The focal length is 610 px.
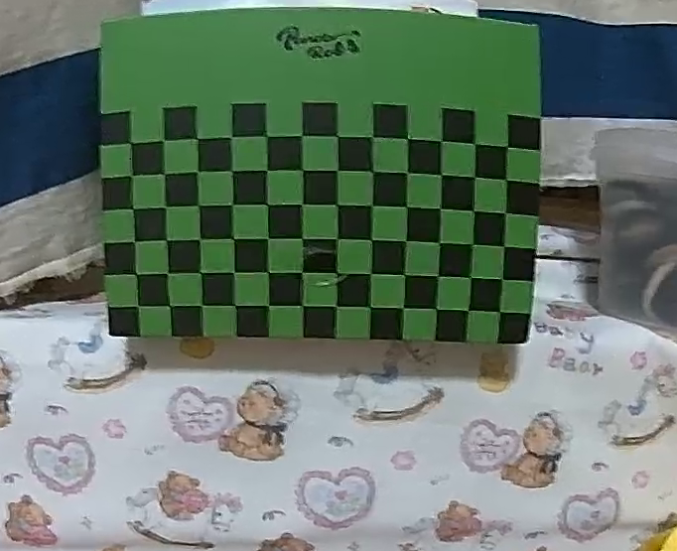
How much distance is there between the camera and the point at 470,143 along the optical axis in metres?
0.229

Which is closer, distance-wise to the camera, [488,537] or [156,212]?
[156,212]

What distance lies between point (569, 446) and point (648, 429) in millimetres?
48

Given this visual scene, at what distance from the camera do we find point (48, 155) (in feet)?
0.901

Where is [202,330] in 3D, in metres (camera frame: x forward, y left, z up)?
(0.236, 0.054, -0.021)

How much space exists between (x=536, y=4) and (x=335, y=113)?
0.645ft

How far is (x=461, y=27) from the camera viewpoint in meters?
0.222

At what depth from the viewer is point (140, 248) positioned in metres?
0.231

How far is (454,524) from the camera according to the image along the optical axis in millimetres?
269

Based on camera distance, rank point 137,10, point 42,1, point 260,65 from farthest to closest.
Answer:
1. point 137,10
2. point 42,1
3. point 260,65

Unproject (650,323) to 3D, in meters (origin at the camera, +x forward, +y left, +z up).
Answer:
(0.295, -0.167, -0.018)

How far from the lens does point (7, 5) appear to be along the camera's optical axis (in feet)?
0.787

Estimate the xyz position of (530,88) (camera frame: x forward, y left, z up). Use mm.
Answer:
(227, -76, 76)

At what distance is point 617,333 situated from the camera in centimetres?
27.3

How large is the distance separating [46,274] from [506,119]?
23.2 cm

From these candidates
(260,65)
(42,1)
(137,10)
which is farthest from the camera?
(137,10)

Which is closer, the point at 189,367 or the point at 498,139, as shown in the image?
the point at 498,139

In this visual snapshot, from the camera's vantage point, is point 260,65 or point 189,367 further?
point 189,367

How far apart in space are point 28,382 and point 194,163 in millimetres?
130

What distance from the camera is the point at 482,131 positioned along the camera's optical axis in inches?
8.99

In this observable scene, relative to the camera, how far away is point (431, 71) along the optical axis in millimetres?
224

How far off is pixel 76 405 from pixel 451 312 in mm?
170

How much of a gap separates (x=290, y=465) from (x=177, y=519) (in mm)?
61
